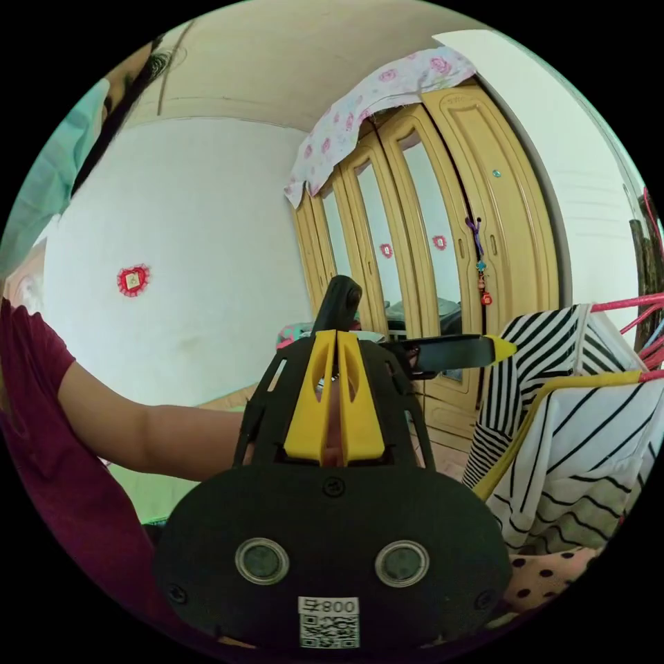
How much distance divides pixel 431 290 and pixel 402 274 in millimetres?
261

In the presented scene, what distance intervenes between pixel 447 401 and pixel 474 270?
1059mm

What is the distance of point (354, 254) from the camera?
1632 millimetres

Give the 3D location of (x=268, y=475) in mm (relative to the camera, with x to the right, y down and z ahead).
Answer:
(-19, 40, 47)

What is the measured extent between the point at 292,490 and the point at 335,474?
0.043ft

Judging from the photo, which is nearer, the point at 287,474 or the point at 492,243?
the point at 287,474

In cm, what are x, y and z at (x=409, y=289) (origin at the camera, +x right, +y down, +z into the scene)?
(59.9, -38.4, 145.8)

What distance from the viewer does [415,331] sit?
1552mm

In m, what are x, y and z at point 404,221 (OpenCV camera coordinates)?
(0.542, -0.886, 1.276)

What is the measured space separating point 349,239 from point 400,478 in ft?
5.92

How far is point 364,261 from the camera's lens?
1594 millimetres

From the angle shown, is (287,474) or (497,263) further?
(497,263)

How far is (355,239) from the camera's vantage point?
1.57 m

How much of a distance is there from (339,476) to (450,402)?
1748mm

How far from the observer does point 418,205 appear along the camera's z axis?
116.7 cm

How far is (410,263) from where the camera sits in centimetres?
136.6

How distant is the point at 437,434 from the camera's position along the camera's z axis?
154.7cm

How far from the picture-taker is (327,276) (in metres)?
1.85

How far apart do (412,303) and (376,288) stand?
34.2cm

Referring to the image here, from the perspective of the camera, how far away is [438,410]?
1516 mm
